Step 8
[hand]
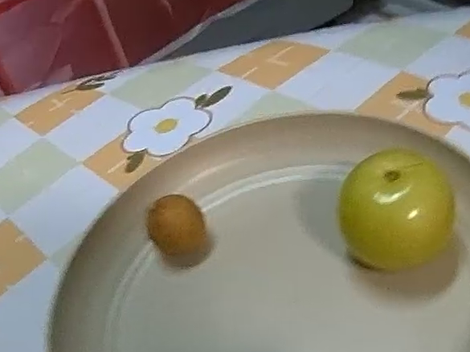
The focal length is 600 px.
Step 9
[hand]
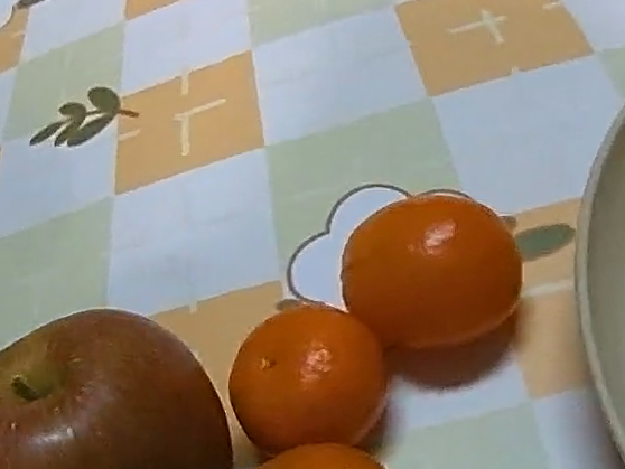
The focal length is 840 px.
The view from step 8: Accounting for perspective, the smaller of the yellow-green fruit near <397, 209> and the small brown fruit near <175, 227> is the small brown fruit.
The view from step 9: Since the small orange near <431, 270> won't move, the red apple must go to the right in the image to meet it.
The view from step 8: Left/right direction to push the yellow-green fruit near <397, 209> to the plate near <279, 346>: left.
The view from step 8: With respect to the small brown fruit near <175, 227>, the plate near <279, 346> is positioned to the right in the frame.
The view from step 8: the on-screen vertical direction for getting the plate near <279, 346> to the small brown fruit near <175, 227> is up
